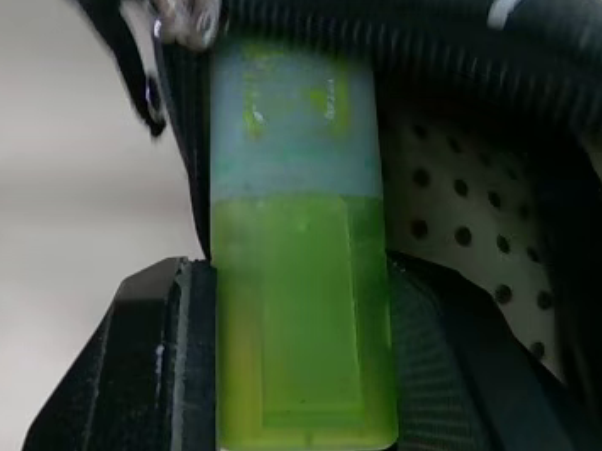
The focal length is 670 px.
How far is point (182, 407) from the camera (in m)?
0.066
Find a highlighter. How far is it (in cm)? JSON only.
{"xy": [297, 292], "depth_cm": 8.7}
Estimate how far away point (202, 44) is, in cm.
9.5
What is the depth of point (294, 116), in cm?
9.1
